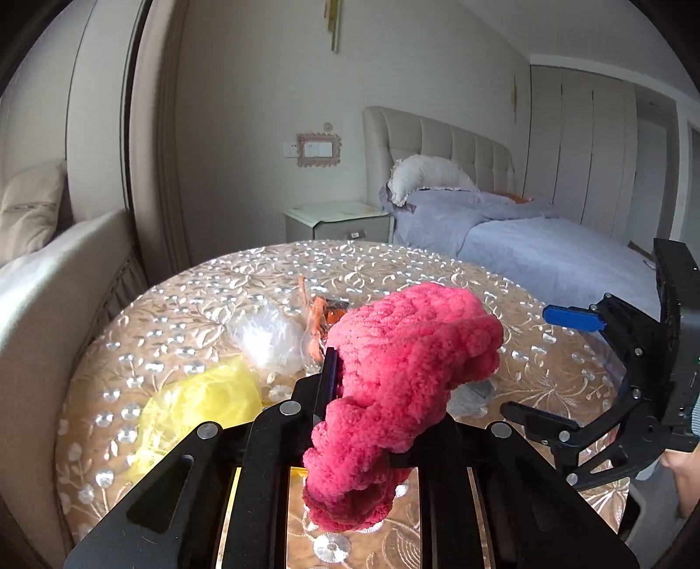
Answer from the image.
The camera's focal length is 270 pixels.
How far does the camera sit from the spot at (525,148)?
Around 2.47 metres.
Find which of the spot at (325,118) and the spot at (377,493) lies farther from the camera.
the spot at (325,118)
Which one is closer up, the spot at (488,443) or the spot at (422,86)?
Looks like the spot at (488,443).
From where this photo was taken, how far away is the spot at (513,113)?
Approximately 2.09 metres.
